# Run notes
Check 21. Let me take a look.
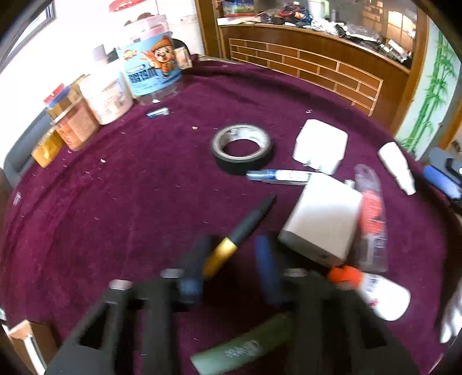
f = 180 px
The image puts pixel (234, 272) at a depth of 118 millimetres.
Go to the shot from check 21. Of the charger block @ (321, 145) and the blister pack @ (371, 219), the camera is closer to the blister pack.
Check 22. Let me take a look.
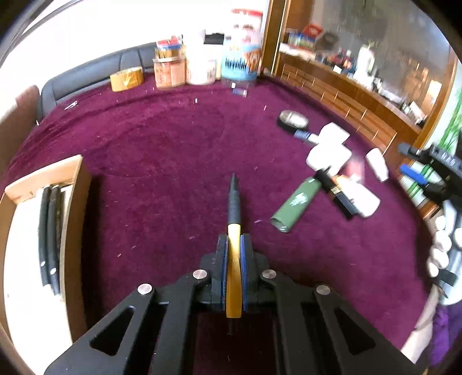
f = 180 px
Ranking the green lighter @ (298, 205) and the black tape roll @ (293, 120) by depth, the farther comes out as the black tape roll.
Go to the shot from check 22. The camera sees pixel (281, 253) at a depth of 148 millimetres.
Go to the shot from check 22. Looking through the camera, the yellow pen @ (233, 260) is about 103 millimetres away.
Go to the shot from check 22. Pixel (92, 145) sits 211 millimetres from the camera.
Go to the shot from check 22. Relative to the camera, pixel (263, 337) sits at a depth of 101 millimetres.
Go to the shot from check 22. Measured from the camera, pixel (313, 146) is 264 millimetres away.
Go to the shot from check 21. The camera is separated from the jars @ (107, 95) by 218 millimetres.
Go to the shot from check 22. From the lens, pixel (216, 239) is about 150 millimetres away.
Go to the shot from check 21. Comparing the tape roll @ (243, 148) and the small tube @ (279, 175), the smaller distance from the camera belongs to the small tube.
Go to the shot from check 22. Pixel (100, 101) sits 322 millimetres from the camera.
